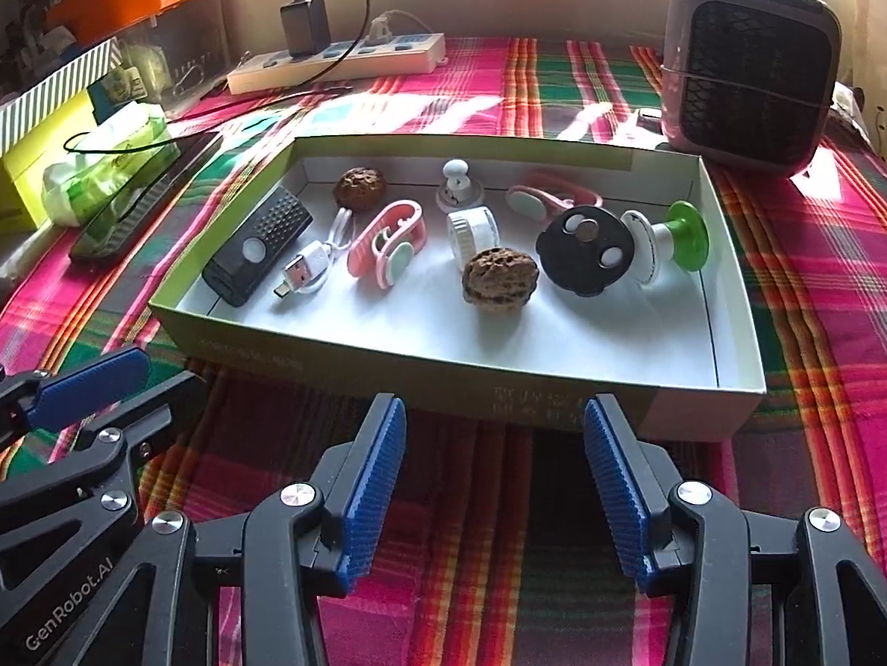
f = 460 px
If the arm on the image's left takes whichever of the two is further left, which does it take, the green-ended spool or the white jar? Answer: The white jar
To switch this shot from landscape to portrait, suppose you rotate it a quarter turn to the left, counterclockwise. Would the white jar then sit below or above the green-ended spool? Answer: Below
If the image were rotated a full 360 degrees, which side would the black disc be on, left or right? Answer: Right
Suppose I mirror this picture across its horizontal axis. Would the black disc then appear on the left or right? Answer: Right
